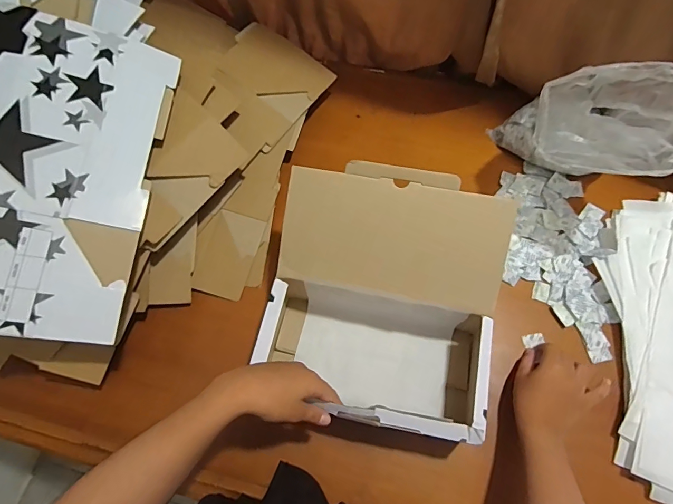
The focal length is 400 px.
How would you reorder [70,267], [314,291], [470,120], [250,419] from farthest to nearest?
[470,120], [314,291], [250,419], [70,267]

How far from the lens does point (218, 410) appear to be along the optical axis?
362 mm

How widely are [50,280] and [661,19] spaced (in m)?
0.82

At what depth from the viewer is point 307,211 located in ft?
1.65

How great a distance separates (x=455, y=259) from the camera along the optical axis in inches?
19.23

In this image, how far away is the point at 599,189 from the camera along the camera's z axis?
65.8cm

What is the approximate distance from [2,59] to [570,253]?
82.0 centimetres

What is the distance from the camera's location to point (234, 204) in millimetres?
640

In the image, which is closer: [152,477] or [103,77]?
[152,477]

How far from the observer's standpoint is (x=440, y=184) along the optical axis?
18.56 inches

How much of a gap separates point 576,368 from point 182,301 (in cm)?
55.0

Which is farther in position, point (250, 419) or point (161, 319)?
point (161, 319)

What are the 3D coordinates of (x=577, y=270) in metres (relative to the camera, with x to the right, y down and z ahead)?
(0.360, 0.028, 0.593)

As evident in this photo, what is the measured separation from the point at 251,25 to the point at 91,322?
1.929ft

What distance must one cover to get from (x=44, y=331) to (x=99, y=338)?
0.06 metres

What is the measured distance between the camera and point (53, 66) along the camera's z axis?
0.51m

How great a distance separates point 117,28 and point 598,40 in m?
0.69

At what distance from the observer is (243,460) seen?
51.9cm

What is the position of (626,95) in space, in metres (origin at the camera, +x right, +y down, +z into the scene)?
(0.369, -0.199, 0.503)

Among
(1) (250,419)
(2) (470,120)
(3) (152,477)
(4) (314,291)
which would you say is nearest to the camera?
(3) (152,477)

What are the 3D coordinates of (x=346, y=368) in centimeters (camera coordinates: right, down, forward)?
(1.4, 16.4, 55.8)

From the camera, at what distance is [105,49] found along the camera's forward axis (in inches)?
21.35

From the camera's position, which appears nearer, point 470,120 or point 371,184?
point 371,184
